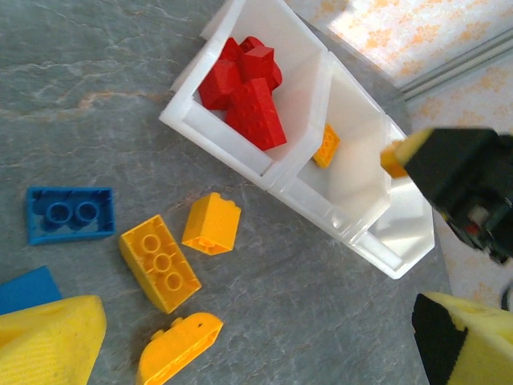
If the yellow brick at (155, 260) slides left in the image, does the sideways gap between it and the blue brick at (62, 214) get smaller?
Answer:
yes
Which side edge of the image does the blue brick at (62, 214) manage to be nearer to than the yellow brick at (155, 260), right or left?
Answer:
left
